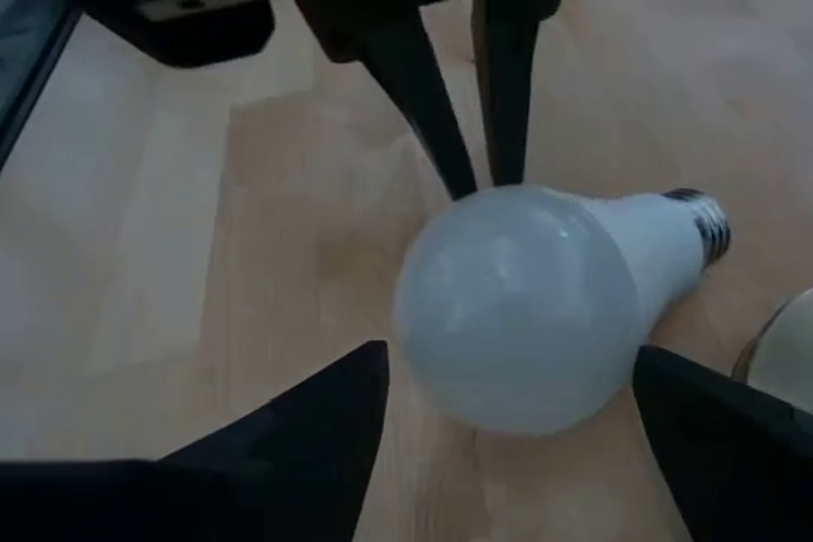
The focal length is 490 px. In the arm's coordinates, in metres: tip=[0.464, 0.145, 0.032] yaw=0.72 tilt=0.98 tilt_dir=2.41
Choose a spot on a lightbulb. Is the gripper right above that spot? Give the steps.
Lightbulb: at (527, 300)
Spot straight below the gripper: (509, 356)
Offset right in the image ≈ 0.005 m
Offset up in the image ≈ 0.005 m
Image right, in the arm's axes = (cos(yaw), sin(yaw)) = (cos(0.72), sin(0.72)) = (0.752, 0.659)
Image up, in the arm's axes = (-sin(yaw), cos(yaw)) = (-0.659, 0.752)
Move = offset right * image right + offset up * image up = 0.005 * (0.752, 0.659) + 0.005 * (-0.659, 0.752) = (0.000, 0.007) m
Target = tip + move = (0.464, 0.145) + (0.000, 0.007) = (0.464, 0.152) m
Distance to move = sqrt(0.000^2 + 0.007^2) = 0.007 m
Lined up (within 0.02 m)? 0.007 < 0.02, so yes
